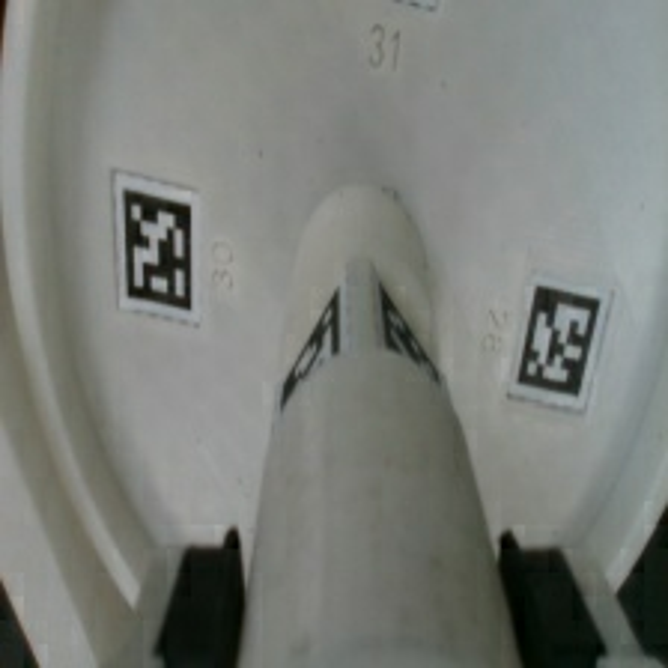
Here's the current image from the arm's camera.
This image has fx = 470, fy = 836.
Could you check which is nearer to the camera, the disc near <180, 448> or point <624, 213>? Point <624, 213>.
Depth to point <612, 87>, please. 128 millimetres.
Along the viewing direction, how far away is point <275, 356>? 153 millimetres.
